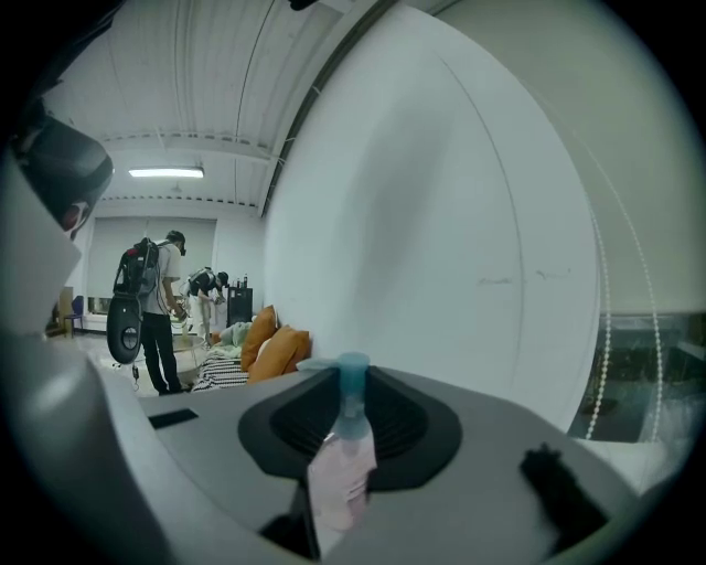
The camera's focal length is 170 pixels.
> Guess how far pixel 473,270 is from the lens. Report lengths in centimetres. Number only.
19.4
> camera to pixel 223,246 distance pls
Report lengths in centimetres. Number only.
288.3
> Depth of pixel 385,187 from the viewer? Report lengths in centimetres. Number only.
33.3
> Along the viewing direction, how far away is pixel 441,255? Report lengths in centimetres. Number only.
23.3
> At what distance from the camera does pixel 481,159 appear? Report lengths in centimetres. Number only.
17.1
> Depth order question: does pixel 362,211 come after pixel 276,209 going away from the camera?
No.
